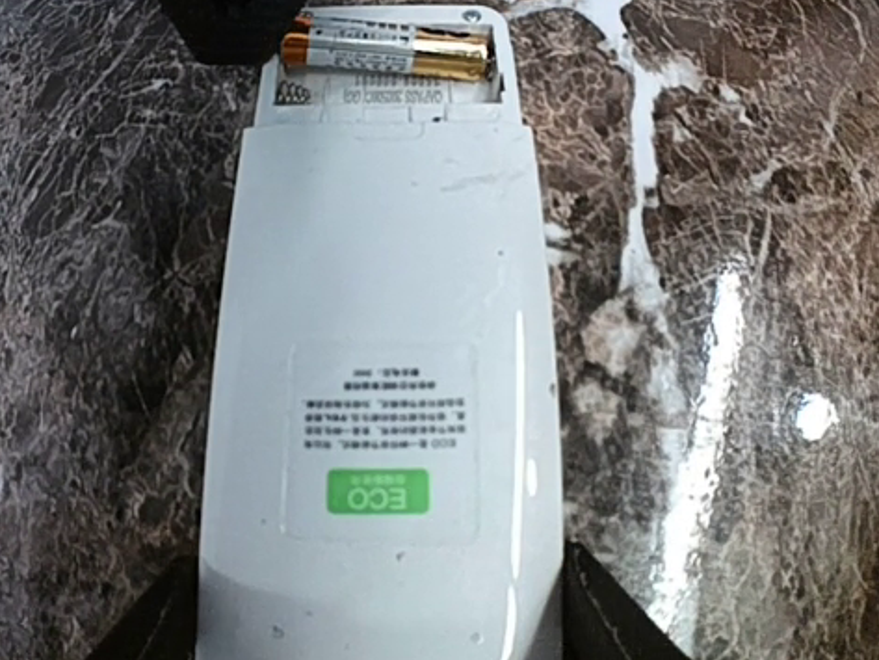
How far does the battery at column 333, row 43 sit from the gripper fingertips?
10.3 centimeters
